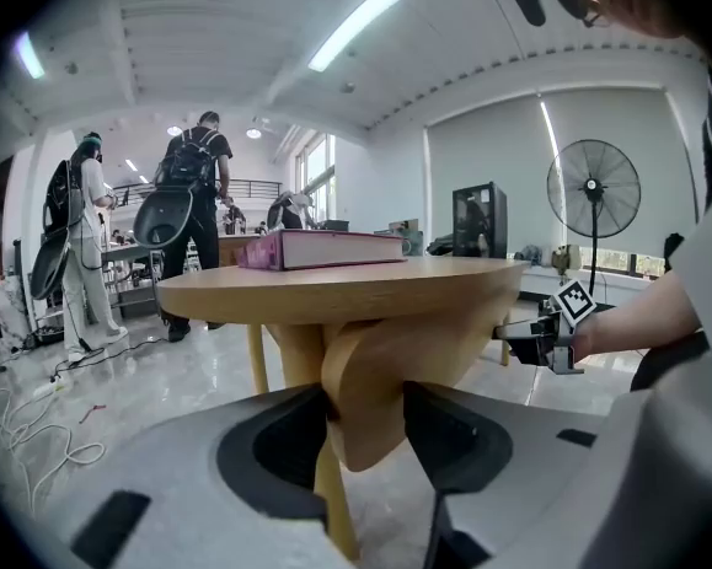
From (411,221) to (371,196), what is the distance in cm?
111.6

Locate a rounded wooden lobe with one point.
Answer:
(365, 398)

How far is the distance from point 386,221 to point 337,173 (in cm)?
209.7

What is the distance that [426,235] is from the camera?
8.684ft

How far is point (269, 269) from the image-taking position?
0.147 metres

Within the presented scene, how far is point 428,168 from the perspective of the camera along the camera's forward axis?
2503mm

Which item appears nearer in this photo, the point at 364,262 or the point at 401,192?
the point at 364,262

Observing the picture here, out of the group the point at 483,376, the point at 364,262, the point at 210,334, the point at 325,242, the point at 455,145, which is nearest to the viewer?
the point at 325,242

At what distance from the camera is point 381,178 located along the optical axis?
311.0cm

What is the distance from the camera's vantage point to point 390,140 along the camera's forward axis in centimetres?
278.7

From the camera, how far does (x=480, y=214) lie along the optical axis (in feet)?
4.333

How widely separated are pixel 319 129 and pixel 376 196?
5.100 feet

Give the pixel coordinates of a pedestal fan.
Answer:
(590,200)

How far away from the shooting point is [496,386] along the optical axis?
1.773 ft

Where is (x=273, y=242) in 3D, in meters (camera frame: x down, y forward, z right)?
(-0.033, 0.138, -0.064)

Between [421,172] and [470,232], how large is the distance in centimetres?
162.7

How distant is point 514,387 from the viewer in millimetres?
508

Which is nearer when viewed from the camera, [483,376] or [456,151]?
[483,376]

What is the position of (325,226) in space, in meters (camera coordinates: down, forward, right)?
(-1.062, 3.311, -0.564)
